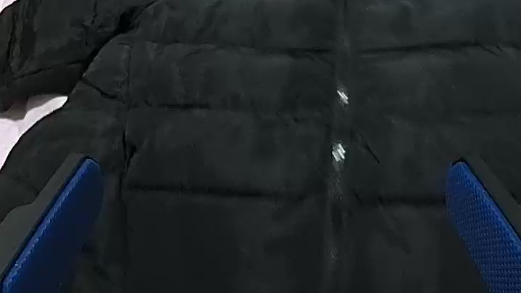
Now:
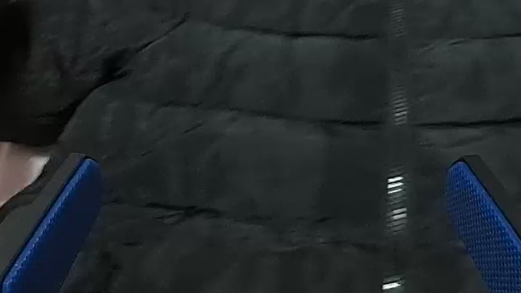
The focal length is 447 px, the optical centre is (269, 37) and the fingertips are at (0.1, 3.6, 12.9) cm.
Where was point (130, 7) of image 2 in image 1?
out of view
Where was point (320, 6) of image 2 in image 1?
out of view
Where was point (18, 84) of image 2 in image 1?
[45, 43]
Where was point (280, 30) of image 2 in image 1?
out of view
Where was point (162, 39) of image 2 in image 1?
out of view
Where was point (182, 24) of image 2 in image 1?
out of view
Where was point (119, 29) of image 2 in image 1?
out of view
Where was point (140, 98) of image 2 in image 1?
[149, 40]
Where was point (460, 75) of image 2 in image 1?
[392, 18]
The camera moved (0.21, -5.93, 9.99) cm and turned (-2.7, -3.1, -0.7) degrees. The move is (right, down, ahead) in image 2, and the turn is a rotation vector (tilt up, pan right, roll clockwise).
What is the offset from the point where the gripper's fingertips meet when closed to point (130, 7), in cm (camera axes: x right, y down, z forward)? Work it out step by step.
Same point in image 1: out of view, so can't triangulate
Depth by eye: about 35.4 cm
Right of the camera: about -11.5 cm
Down from the camera: about -2.5 cm
From the fingertips = (right, down, depth) - fingertips = (-11.5, -2.5, 35.4) - (0.1, 3.6, 12.9) = (-11.6, -6.1, 22.5) cm
Would the fingertips close on that exact spot? no
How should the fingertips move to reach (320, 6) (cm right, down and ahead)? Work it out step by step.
Same point in image 1: out of view, so can't triangulate
Depth by eye: about 34.8 cm
Right of the camera = (x - centre x) * depth / focal length = (320 - 269) * 34.8 / 447 = 4.0 cm
Down from the camera = (y - centre y) * depth / focal length = (6 - 37) * 34.8 / 447 = -2.4 cm
From the fingertips = (right, down, depth) - fingertips = (4.0, -2.4, 34.8) - (0.1, 3.6, 12.9) = (3.9, -6.0, 21.9) cm
Would the fingertips close on that exact spot? no
